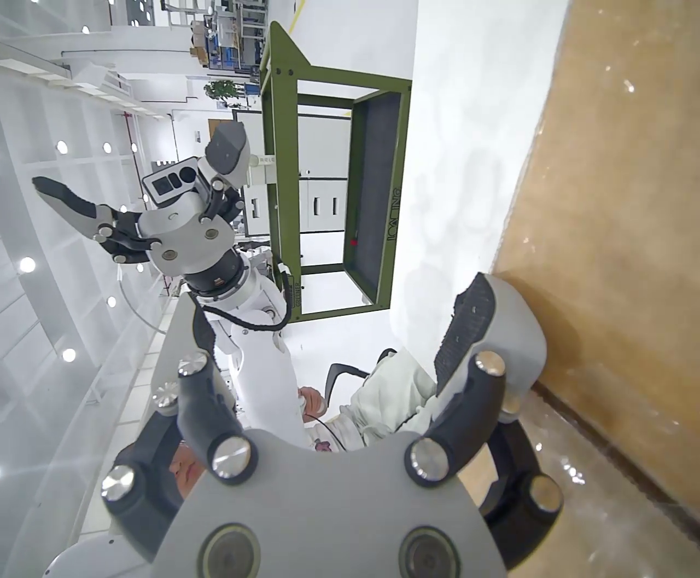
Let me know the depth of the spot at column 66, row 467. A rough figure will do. 350 cm.
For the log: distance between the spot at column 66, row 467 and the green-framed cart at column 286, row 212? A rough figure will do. 582 cm.
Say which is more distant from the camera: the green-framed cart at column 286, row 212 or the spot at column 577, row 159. The green-framed cart at column 286, row 212.
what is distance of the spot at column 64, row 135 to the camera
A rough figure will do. 399 cm.
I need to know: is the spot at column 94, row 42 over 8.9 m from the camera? No.
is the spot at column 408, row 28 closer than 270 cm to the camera Yes.
